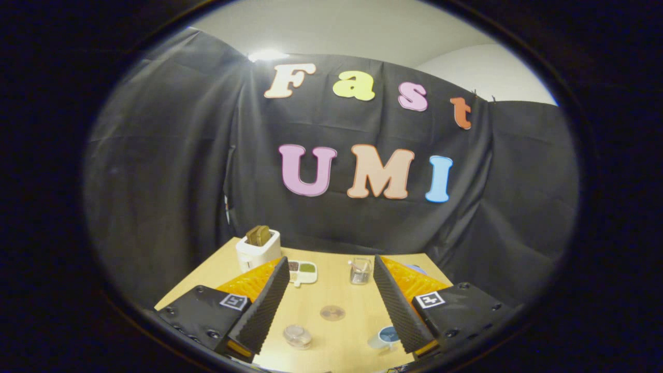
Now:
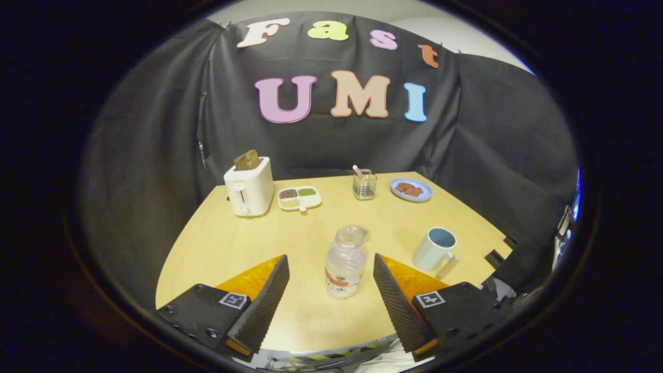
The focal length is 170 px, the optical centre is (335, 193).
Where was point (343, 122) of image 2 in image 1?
[360, 201]
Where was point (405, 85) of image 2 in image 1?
[430, 158]
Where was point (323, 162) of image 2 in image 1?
[335, 236]
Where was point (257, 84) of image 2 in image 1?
[281, 148]
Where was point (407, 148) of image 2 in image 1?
[422, 230]
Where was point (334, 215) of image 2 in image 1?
[321, 297]
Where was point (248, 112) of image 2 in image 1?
[272, 175]
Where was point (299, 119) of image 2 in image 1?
[317, 194]
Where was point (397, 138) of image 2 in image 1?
[414, 219]
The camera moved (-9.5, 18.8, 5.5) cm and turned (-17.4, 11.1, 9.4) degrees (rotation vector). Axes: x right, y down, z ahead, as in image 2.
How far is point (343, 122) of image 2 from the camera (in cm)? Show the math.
Match in image 1: (360, 201)
Lens distortion: too large to triangulate
Estimated depth ≈ 77.3 cm
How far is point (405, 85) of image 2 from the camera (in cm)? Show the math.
Match in image 1: (430, 158)
Lens distortion: too large to triangulate
Estimated depth ≈ 71.6 cm
